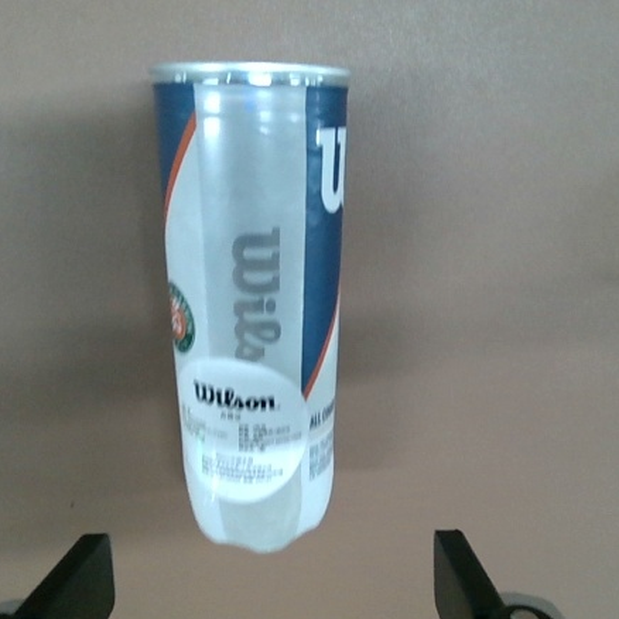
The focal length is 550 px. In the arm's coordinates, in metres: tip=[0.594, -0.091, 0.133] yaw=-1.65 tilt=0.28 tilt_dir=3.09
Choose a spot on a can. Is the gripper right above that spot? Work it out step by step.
Can: pixel (252, 130)
Spot straight below the gripper: (280, 420)
Gap right in the image ≈ -0.006 m
Gap up in the image ≈ 0.113 m
Image right, in the arm's axes = (cos(yaw), sin(yaw)) = (cos(-1.65), sin(-1.65)) = (-0.079, -0.997)
Image up, in the arm's axes = (-sin(yaw), cos(yaw)) = (0.997, -0.079)
Move = gap right × image right + gap up × image up = -0.006 × (-0.079, -0.997) + 0.113 × (0.997, -0.079) = (0.113, -0.003) m
New position = tip + move = (0.594, -0.091) + (0.113, -0.003) = (0.707, -0.094) m
Length of the move = √(0.113² + (-0.003)²) = 0.113 m
Lined up (within 0.02 m)? 0.113 ≥ 0.02, so no
